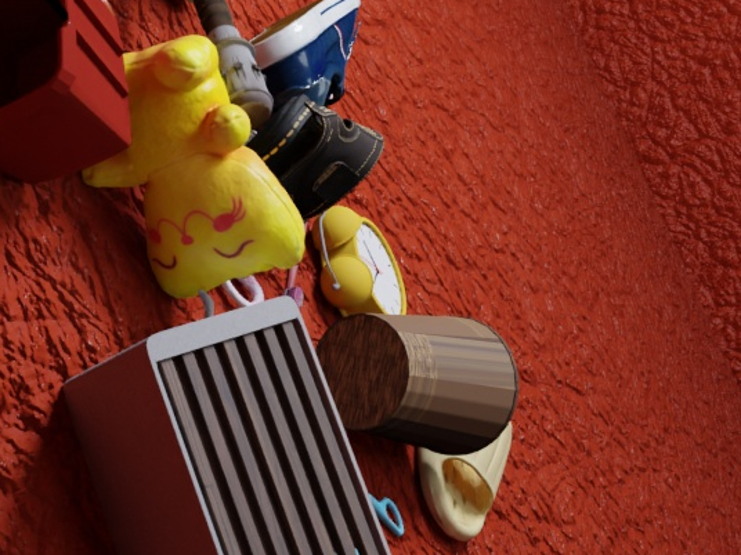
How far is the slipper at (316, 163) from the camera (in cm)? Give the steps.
Edges: (265, 122), (356, 186)
Actual size across the line of sight ≈ 9.4 cm
Size in the image = √((356 - 265)² + (186 - 122)²) = 111 px
Focal length ≈ 1270 px
Depth = focal length · actual size / size in the image = 1270 · 9.4 / 111 = 107.5 cm
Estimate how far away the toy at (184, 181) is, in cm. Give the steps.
Edges: (124, 54), (239, 279)
Actual size across the line of sight ≈ 18.6 cm
Size in the image = √((239 - 124)² + (279 - 54)²) = 253 px
Depth = focal length · actual size / size in the image = 1270 · 18.6 / 253 = 93.4 cm
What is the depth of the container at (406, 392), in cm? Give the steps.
Edges: (325, 376), (518, 376)
Actual size across the line of sight ≈ 17.4 cm
Size in the image = 518 - 325 = 193 px
Depth = focal length · actual size / size in the image = 1270 · 17.4 / 193 = 114.5 cm
